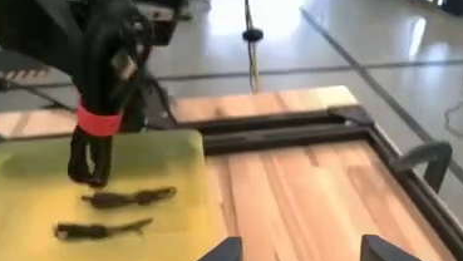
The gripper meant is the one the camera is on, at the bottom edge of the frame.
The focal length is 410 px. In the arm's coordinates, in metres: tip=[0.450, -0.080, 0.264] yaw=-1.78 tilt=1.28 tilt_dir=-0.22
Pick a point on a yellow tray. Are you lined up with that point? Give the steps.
Yellow tray: pixel (5, 254)
Where the gripper would land, going straight down: below the image
Error right in the image ≈ -0.241 m
Error up in the image ≈ 0.178 m
Image right, in the arm's axes = (cos(yaw), sin(yaw)) = (cos(-1.78), sin(-1.78)) = (-0.208, -0.978)
Image up, in the arm's axes = (-sin(yaw), cos(yaw)) = (0.978, -0.208)
Move = error right · image right + error up · image up = -0.241 · (-0.208, -0.978) + 0.178 · (0.978, -0.208) = (0.224, 0.199) m
Goal = tip + move = (0.450, -0.080) + (0.224, 0.199) = (0.674, 0.119) m
Length of the move = √(0.224² + 0.199²) = 0.300 m
Lined up (within 0.02 m)? 0.300 ≥ 0.02, so no
